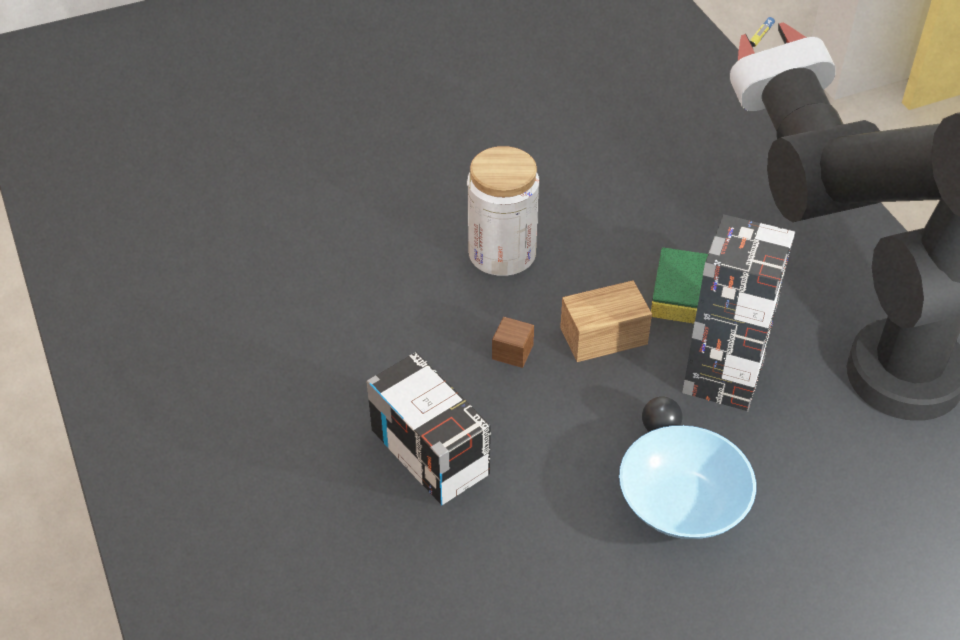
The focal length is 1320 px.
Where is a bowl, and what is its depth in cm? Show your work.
Pixel: (687, 482)
Endpoints: (620, 482), (755, 482)
Apparent span = 755 - 620 = 135 px
True span ~ 13.5 cm
Distance from the camera = focal length * true span / apparent span = 1320 * 13.5 / 135 = 132.0 cm
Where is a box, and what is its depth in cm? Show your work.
Pixel: (736, 310)
Endpoints: (698, 303), (772, 321)
Apparent span = sqrt((772 - 698)**2 + (321 - 303)**2) = 76 px
True span ~ 7.5 cm
Distance from the camera = focal length * true span / apparent span = 1320 * 7.5 / 76 = 130.3 cm
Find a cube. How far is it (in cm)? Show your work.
Pixel: (512, 342)
Endpoints: (507, 362), (518, 321)
Apparent span = sqrt((518 - 507)**2 + (362 - 321)**2) = 42 px
True span ~ 4.8 cm
Distance from the camera = focal length * true span / apparent span = 1320 * 4.8 / 42 = 150.9 cm
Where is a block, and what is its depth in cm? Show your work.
Pixel: (605, 321)
Endpoints: (562, 331), (648, 310)
Apparent span = sqrt((648 - 562)**2 + (331 - 310)**2) = 89 px
True span ~ 10.0 cm
Distance from the camera = focal length * true span / apparent span = 1320 * 10.0 / 89 = 148.3 cm
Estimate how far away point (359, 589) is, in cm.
128.8
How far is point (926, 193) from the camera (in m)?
1.283
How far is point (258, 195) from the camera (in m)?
1.670
